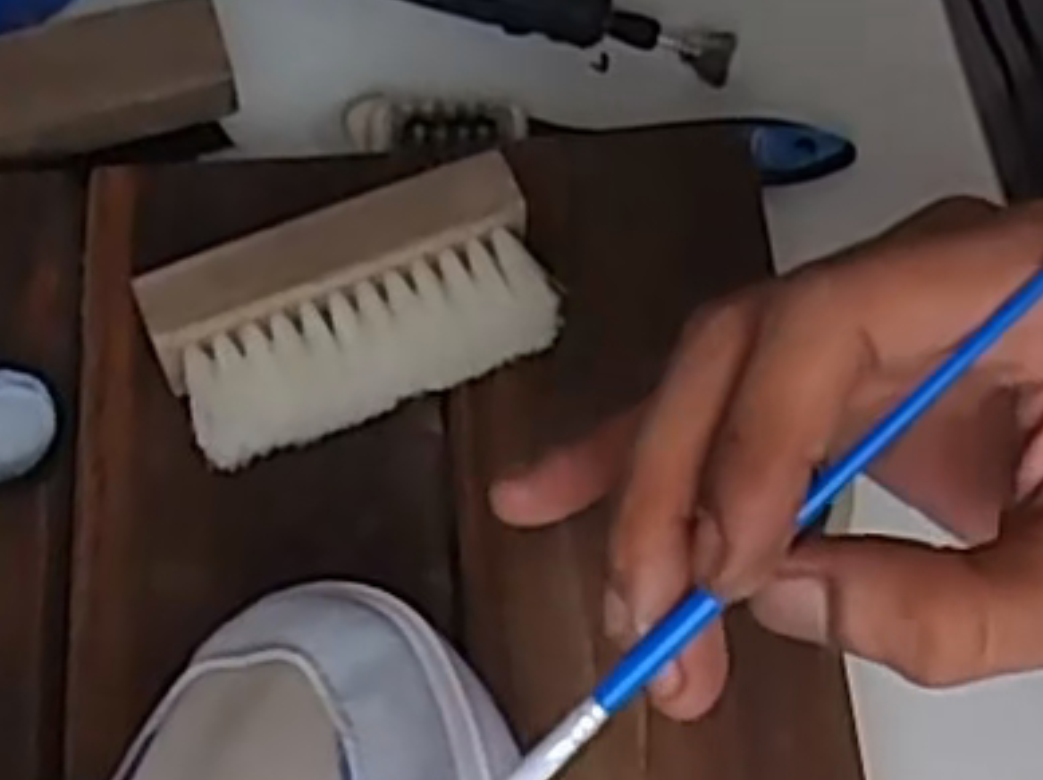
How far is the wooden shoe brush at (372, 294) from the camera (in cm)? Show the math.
Opposite edges: (166, 384), (530, 247)
Actual span parallel to the image plane: about 9.5 cm
Span in the image = sqrt((530 - 166)^2 + (384 - 247)^2) = 389 px
Focal length: about 1630 px
Distance = focal length * actual span / span in the image = 1630 * 9.5 / 389 = 39.8 cm
